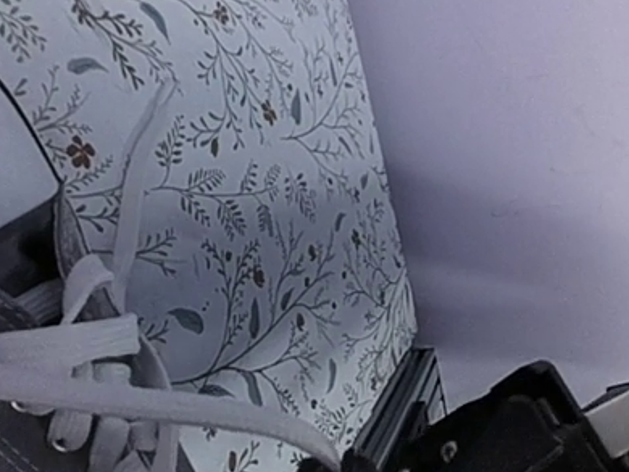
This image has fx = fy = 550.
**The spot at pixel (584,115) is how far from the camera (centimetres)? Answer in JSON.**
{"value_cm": 55.8}

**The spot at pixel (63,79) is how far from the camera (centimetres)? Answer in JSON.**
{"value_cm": 19.9}

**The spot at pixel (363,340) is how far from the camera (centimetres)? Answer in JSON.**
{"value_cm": 46.4}

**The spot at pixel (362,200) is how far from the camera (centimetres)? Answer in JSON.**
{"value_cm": 51.7}

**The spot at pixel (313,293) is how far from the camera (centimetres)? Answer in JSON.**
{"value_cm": 38.6}

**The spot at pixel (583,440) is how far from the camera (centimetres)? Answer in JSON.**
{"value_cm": 14.2}

